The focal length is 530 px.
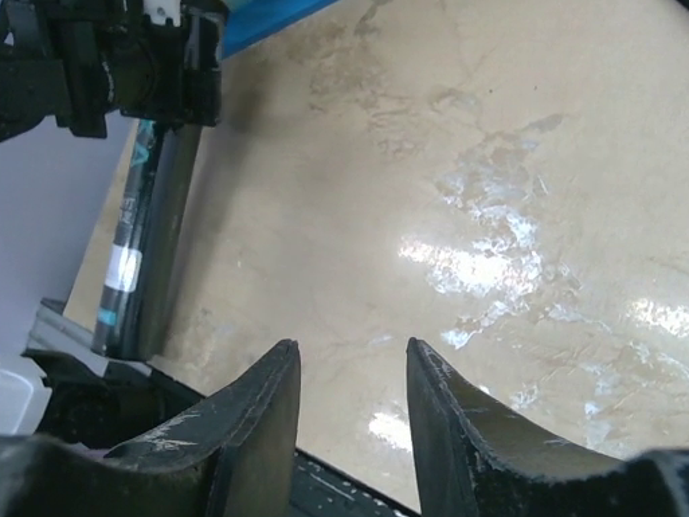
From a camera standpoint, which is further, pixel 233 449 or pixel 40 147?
pixel 40 147

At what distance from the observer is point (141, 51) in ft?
1.39

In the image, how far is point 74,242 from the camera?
0.74 meters

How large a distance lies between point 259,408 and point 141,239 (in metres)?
0.49

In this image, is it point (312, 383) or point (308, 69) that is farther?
point (308, 69)

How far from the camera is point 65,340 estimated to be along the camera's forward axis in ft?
2.29

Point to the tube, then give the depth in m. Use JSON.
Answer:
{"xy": [144, 226], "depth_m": 0.539}

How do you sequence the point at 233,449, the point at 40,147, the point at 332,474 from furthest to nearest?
the point at 40,147
the point at 332,474
the point at 233,449

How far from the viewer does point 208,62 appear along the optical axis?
1.610 feet

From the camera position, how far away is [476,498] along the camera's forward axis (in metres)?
0.06

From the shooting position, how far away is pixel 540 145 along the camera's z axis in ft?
1.41

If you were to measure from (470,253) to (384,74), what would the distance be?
0.697ft

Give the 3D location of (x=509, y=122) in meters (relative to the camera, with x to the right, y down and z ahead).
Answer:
(0.139, -0.114, 0.448)

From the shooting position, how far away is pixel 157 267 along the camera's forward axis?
0.55 meters

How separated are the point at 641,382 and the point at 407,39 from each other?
0.38 meters

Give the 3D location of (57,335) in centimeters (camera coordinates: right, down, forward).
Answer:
(-38.7, 10.4, 71.1)

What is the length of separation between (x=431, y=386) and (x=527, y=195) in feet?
1.16

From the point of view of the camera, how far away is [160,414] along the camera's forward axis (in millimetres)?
550
